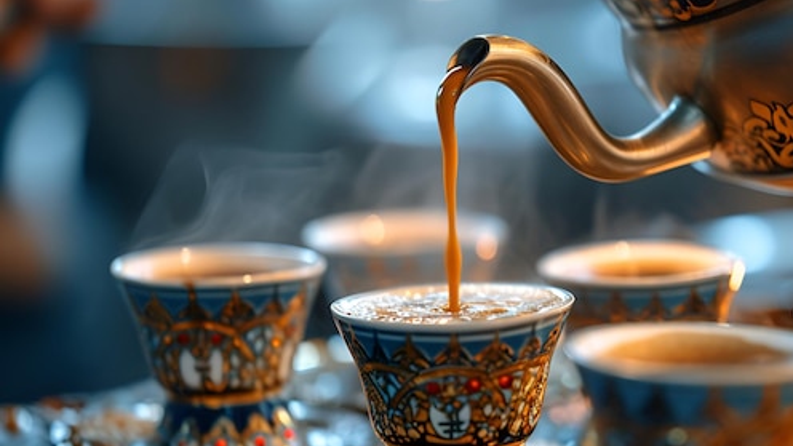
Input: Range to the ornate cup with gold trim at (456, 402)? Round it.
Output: About 0.62 m
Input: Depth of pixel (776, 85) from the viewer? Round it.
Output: About 0.63 m
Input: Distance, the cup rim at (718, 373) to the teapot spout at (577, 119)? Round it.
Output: About 0.12 m
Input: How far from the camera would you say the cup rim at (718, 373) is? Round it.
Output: About 0.54 m
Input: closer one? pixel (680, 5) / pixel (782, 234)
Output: Pixel (680, 5)
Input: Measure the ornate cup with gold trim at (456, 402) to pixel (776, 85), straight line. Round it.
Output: About 0.13 m
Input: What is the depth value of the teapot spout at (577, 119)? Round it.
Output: About 0.63 m
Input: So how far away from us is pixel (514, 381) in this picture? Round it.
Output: About 0.62 m
